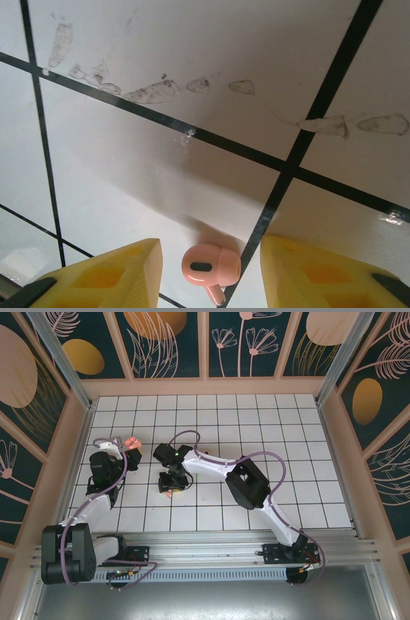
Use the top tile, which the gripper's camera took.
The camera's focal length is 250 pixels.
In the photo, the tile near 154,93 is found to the left of the gripper.
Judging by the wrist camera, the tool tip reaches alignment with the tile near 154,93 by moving up.
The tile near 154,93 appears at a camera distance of 8 cm.
